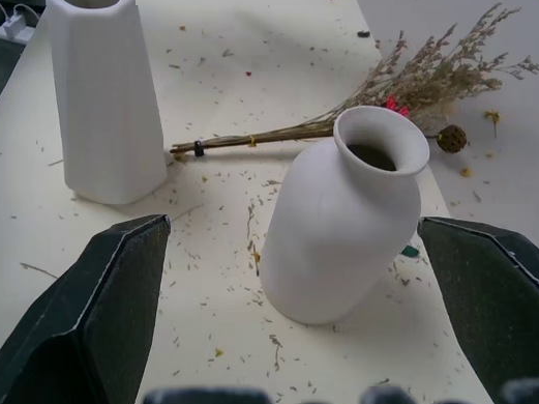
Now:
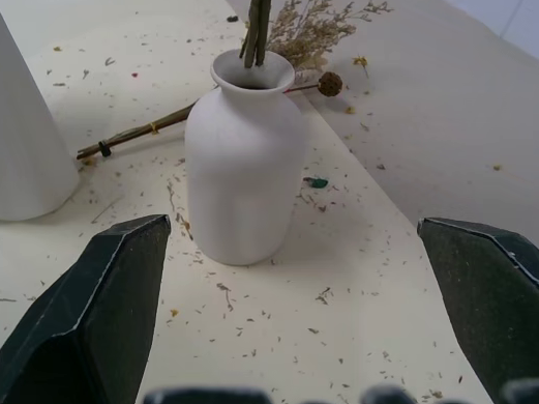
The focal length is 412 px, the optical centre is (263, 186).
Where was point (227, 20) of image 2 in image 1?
[357, 34]
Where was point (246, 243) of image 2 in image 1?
[313, 307]
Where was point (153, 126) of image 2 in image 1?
[252, 139]
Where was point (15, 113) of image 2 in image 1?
[123, 107]
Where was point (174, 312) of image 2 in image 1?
[218, 352]
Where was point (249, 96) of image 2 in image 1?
[366, 171]
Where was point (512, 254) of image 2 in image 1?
on the gripper
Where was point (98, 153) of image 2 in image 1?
[191, 152]
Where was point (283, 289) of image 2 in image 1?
[338, 364]
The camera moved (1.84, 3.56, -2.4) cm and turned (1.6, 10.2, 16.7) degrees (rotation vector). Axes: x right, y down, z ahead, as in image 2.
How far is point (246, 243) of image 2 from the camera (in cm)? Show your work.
In image 1: (313, 307)
Lens distortion: small
With the camera's turn undone = (313, 307) rotated by (-1.6, -10.2, -16.7) degrees = (275, 309)
Disparity in y = 309 - 243 = 66 px
Pixels from centre = 309 - 186 = 123 px
Depth = (focal length × move down - pixels from centre × move ahead) / disparity = (412 × 3.56 - 123 × (-2.4)) / 66 = (1466.72 - (-295.2)) / 66 = 1761.92 / 66 = 26.7 cm
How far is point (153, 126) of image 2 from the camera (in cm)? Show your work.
In image 1: (252, 139)
Lens distortion: small
With the camera's turn undone = (252, 139) rotated by (-1.6, -10.2, -16.7) degrees = (167, 166)
Disparity in y = 166 - 126 = 40 px
Pixels from centre = 166 - 186 = -20 px
Depth = (focal length × move down - pixels from centre × move ahead) / disparity = (412 × 3.56 - (-20) × (-2.4)) / 40 = (1466.72 - 48) / 40 = 1418.72 / 40 = 35.5 cm
